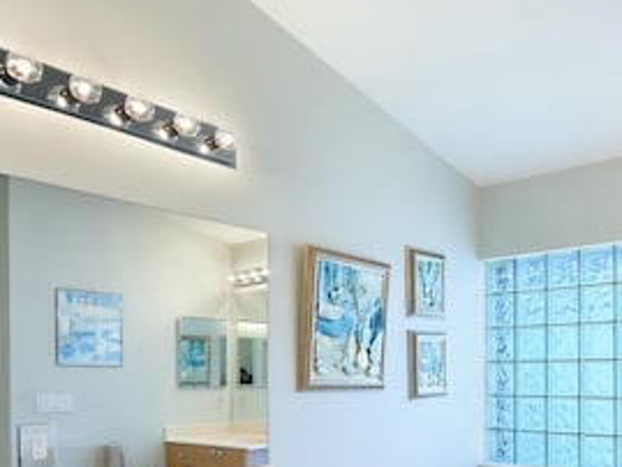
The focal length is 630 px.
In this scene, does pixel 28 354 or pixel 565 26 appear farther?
pixel 565 26

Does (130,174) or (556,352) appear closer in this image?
(130,174)

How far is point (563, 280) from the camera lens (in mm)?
3537

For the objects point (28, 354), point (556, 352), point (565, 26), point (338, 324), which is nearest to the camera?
point (28, 354)

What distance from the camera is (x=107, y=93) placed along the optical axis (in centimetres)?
232

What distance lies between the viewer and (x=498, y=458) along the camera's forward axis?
361cm

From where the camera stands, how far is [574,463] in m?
3.28

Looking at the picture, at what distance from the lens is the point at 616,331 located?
3.26 meters

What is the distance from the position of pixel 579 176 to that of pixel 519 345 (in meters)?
1.08

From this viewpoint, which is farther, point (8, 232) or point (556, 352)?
point (556, 352)

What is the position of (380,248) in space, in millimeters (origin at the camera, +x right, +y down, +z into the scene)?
(366, 81, 3194)

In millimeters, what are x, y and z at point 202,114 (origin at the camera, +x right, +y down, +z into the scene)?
(-366, -423, 2599)

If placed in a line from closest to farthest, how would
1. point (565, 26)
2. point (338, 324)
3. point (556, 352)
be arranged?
point (565, 26)
point (338, 324)
point (556, 352)

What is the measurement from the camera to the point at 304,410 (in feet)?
8.94

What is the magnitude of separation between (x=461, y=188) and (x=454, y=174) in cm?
10

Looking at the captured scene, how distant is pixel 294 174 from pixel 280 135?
0.17 meters

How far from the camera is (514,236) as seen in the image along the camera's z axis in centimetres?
367

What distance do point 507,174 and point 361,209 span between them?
1.08 m

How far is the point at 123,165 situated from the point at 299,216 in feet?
2.49

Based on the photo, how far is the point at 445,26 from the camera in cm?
262

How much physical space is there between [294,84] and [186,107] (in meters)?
0.57

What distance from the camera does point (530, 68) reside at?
8.96ft

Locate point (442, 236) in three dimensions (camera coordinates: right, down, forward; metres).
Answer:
(0.77, 0.02, 3.57)
